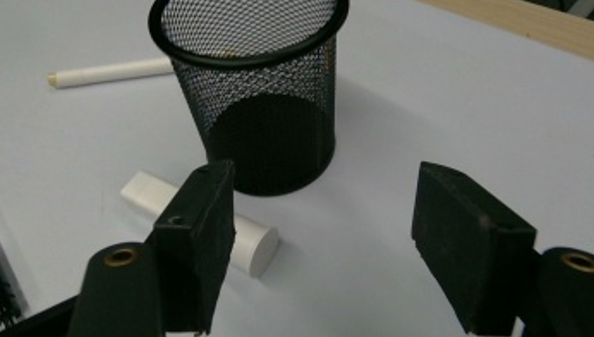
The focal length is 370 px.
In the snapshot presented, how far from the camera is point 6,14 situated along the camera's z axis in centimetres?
36.1

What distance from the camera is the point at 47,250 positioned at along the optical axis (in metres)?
0.207

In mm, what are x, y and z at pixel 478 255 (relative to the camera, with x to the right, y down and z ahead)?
(35, 16, 72)

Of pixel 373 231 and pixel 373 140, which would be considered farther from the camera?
pixel 373 140

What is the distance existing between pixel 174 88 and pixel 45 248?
13.9 centimetres

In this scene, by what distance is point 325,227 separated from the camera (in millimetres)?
207

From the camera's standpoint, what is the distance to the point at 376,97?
0.265m

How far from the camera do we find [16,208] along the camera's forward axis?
0.224 meters

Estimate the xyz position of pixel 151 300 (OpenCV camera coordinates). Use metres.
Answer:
(-0.022, 0.020, 0.058)

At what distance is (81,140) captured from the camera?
0.255 m

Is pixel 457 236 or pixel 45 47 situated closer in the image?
pixel 457 236

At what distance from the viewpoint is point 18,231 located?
21.4cm

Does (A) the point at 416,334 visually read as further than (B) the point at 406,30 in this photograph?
No

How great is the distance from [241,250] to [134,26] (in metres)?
0.263

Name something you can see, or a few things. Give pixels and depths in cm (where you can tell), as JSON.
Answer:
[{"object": "short white cylinder", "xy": [253, 239], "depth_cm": 17.7}, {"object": "long white stick", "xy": [109, 71], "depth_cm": 28.4}, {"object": "black mesh cup", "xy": [256, 74]}]

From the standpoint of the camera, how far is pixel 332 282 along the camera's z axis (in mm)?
189

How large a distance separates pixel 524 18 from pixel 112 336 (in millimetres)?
411

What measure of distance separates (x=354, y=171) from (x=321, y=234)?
4.7cm
